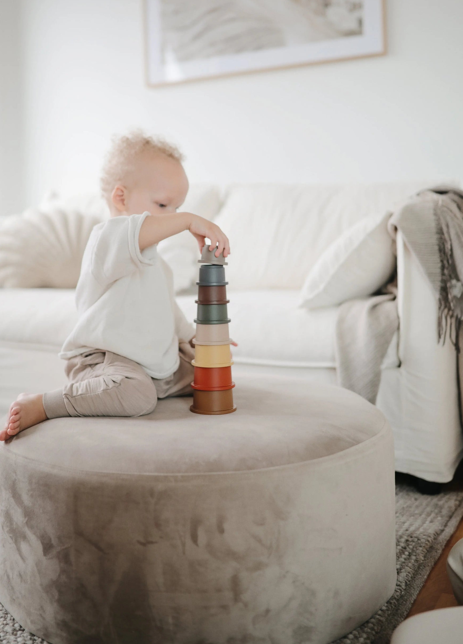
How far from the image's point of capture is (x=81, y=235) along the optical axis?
2.54 meters

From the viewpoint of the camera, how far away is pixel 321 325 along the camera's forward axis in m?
1.80

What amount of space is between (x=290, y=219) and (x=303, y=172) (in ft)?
1.98

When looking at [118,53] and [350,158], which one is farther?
[118,53]

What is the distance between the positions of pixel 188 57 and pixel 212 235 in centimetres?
232

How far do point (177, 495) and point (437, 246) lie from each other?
1.05 metres

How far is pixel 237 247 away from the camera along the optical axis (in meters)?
2.49

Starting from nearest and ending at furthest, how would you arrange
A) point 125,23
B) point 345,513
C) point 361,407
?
point 345,513 → point 361,407 → point 125,23

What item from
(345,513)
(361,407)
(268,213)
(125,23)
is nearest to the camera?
(345,513)

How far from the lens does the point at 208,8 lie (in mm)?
3054

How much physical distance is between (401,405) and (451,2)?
1.83 meters

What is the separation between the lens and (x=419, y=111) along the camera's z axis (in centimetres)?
267

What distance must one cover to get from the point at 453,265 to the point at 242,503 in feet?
3.31

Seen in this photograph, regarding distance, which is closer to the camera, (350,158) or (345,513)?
(345,513)

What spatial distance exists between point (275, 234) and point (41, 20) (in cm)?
222

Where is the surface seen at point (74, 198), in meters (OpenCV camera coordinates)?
(-0.72, -0.57, 2.89)

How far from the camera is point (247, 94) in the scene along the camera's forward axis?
3.04 m

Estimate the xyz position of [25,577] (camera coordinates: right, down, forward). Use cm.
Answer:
(-33, 40, 100)

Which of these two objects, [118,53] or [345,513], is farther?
[118,53]

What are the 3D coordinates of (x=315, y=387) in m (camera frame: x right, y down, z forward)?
(0.18, 0.14, 1.32)

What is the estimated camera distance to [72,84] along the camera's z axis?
3.56 metres

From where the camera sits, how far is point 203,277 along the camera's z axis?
1.14 m

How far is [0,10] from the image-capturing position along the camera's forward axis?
3659mm
